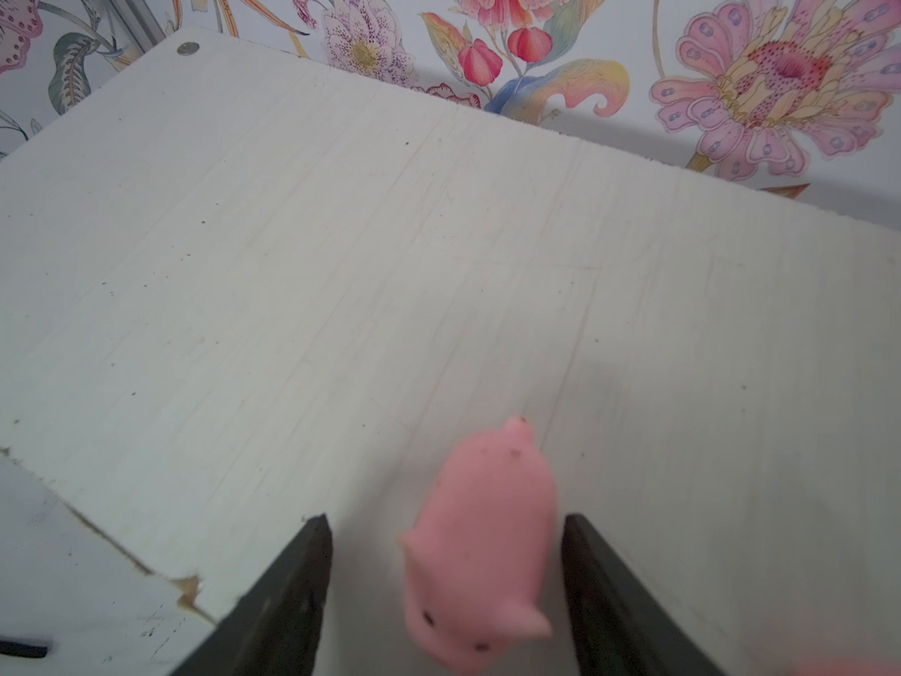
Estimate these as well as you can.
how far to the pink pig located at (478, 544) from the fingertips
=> 1.7 centimetres
